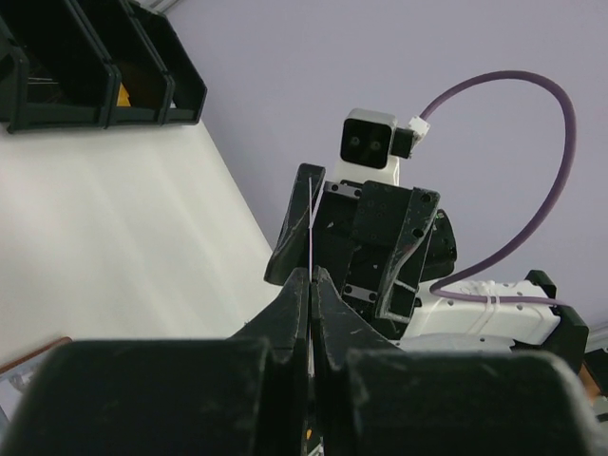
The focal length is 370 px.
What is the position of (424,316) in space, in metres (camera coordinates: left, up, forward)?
(-0.127, -0.097, 0.407)

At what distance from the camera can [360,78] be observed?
0.737 m

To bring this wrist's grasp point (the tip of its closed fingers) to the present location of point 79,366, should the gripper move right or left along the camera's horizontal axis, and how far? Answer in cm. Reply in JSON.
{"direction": "left", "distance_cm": 2.2}

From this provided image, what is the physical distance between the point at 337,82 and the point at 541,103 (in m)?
0.383

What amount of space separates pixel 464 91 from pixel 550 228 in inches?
12.48

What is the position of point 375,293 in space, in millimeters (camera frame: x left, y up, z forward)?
(-51, -50, 286)

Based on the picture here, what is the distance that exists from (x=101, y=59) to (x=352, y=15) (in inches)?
19.35

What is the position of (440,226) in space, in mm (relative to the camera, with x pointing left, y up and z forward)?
(-128, 2, 361)

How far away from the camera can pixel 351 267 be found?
293 mm

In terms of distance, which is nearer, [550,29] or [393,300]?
[393,300]

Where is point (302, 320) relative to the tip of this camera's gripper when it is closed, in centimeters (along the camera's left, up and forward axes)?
(0.3, -0.3, -5.8)

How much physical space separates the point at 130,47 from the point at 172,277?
337 millimetres

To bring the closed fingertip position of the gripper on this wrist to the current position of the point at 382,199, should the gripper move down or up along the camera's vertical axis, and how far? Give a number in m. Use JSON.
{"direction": "up", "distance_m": 0.042}

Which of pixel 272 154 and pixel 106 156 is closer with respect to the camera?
pixel 106 156

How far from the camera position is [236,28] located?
2.519ft

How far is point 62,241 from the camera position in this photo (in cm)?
35.7

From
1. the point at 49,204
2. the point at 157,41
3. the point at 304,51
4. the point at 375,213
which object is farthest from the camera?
the point at 304,51

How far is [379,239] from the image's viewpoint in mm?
290

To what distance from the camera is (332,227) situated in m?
0.305

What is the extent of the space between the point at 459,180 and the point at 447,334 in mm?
405

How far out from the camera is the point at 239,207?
73.9 centimetres

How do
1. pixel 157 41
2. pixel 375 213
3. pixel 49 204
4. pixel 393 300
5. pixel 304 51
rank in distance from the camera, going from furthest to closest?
pixel 304 51 → pixel 157 41 → pixel 49 204 → pixel 375 213 → pixel 393 300

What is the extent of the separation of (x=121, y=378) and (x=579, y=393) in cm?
4.0

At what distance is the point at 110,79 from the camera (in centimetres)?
42.0

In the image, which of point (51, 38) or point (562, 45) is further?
point (562, 45)

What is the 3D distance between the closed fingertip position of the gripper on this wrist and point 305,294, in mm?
39

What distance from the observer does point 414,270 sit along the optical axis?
0.271 metres
